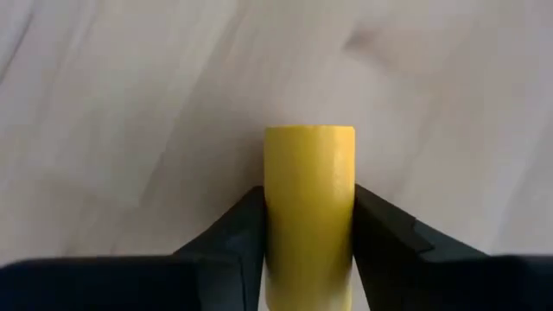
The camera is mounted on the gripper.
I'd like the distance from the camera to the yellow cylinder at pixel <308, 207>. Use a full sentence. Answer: The distance from the camera to the yellow cylinder at pixel <308, 207> is 83 mm.
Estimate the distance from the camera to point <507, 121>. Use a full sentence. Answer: As far as I can tell, point <507, 121> is 117 mm from the camera.
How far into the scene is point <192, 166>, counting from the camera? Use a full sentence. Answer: Along the camera's viewing axis, point <192, 166> is 109 mm out.
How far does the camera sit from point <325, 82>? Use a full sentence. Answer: The distance from the camera to point <325, 82> is 112 mm.
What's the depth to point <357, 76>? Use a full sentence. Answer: From the viewpoint of this photo, point <357, 76> is 113 mm away.
